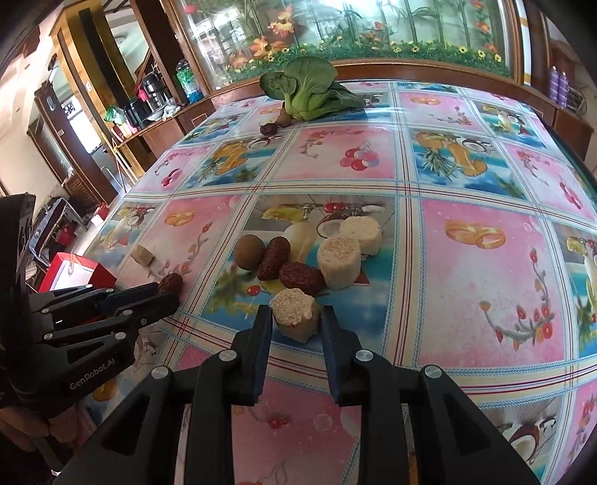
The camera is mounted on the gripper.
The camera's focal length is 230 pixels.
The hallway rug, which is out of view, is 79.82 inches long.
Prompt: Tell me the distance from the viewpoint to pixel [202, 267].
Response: 17.4 cm.

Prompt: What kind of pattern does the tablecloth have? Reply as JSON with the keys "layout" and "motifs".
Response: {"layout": "grid of pink and blue squares", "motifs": ["fruit", "gold rings", "sprigs with red berries"]}

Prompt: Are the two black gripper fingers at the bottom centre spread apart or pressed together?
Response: Spread apart

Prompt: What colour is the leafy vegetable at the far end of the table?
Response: Green

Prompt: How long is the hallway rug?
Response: The hallway rug is 79.82 inches long.

